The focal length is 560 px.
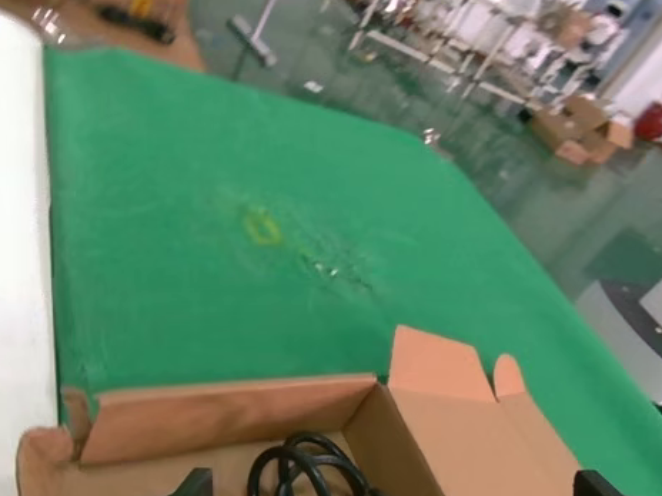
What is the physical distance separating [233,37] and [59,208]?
323.6 cm

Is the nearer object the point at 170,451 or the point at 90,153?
the point at 170,451

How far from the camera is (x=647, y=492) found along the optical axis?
0.489m

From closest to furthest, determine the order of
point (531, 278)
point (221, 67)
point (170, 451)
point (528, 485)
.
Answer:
point (170, 451), point (528, 485), point (531, 278), point (221, 67)

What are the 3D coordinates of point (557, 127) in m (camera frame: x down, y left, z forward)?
(-1.019, -1.912, 4.659)

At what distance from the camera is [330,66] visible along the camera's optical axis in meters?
3.764

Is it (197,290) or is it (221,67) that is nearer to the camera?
(197,290)

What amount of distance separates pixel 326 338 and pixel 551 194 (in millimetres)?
3669

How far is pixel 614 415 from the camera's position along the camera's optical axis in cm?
55.8

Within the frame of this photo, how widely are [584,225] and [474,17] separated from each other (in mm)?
2278

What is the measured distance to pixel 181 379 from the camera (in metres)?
0.355

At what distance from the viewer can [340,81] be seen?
11.840 feet

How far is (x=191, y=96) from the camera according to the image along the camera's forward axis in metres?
0.650

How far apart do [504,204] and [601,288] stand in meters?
1.240

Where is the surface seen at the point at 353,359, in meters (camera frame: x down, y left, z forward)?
(0.089, -0.018, 0.442)

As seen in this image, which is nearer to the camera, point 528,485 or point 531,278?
point 528,485

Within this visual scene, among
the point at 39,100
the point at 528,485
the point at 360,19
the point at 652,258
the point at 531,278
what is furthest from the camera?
the point at 360,19

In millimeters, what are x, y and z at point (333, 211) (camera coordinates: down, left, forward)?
(-39, -3, 603)

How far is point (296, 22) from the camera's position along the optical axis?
13.682ft

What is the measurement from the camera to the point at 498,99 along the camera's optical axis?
16.808ft

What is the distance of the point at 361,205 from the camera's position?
25.29 inches

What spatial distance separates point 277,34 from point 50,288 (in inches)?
146.04

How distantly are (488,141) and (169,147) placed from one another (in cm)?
376.4
